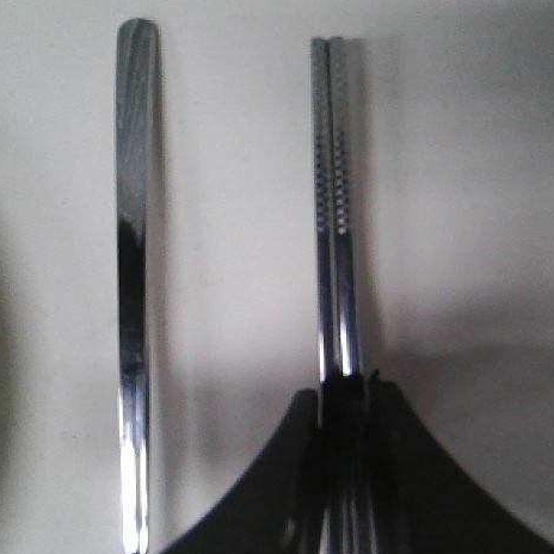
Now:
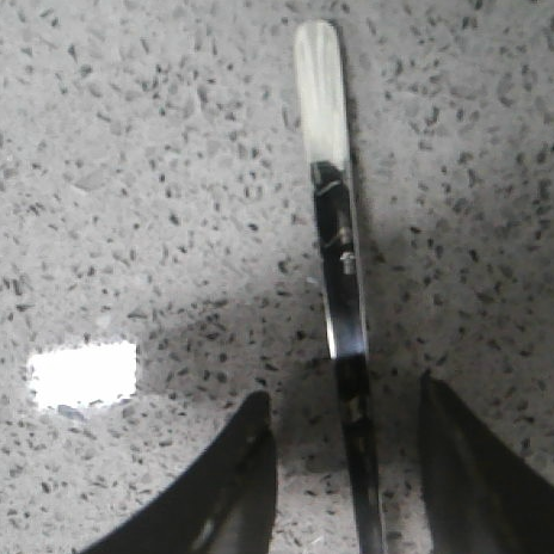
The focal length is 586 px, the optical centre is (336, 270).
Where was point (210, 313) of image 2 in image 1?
out of view
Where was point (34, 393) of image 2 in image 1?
out of view
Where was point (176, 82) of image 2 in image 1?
out of view
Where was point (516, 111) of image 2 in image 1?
out of view
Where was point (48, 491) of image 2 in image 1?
out of view
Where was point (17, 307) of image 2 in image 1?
out of view
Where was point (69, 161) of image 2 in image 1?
out of view
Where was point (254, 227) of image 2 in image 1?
out of view
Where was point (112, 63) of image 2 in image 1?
out of view
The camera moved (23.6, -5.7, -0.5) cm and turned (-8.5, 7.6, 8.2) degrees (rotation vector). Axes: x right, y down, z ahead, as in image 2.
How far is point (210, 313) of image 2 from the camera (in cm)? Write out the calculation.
In image 1: out of view, so can't triangulate
Depth by eye ≈ 12.4 cm
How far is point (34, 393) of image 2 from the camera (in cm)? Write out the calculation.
In image 1: out of view, so can't triangulate
Depth by eye ≈ 12.8 cm
